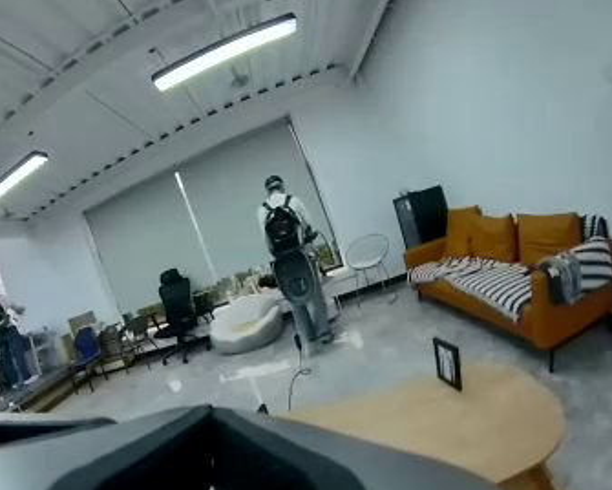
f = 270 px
Query: Is the table @ (432, 425) nearer the camera than the spot at (145, 392), or is it the reverse?
Result: table @ (432, 425)
Query: The spot at (141, 66) nearer to the lens than the spot at (154, 170)? Return a boolean.
Result: True
Query: depth from camera for the spot at (132, 335)
Measure in feet. No need to be exact. Digits only.
Result: 11
Query: Does the spot at (379, 255) or the spot at (218, 346) sit farther from the camera?
Result: spot at (379, 255)
Query: Quick one: depth of the spot at (380, 136)? Measure in feet. No need to be exact. Digits only.
Result: 12
Query: In the actual world, the table @ (432, 425) is how far from the spot at (380, 136)? Measure in feet. No need to be exact. Digits only.
Result: 11
Query: How far is the spot at (145, 392) away from the spot at (379, 255)? Measure in feet. No need to be exact. Digits only.
Result: 10
